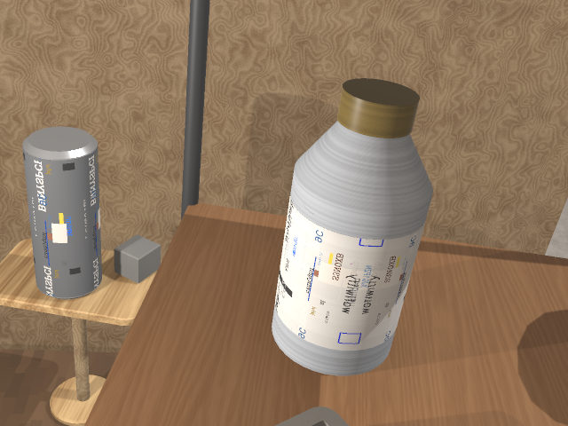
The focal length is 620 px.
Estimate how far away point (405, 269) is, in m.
0.26
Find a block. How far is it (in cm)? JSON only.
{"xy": [137, 258], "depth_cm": 52.5}
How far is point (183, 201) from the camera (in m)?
0.39
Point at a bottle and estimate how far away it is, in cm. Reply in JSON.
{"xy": [352, 232], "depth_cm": 23.7}
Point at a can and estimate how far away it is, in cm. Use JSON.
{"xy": [64, 210], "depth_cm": 46.3}
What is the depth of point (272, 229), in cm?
37.4
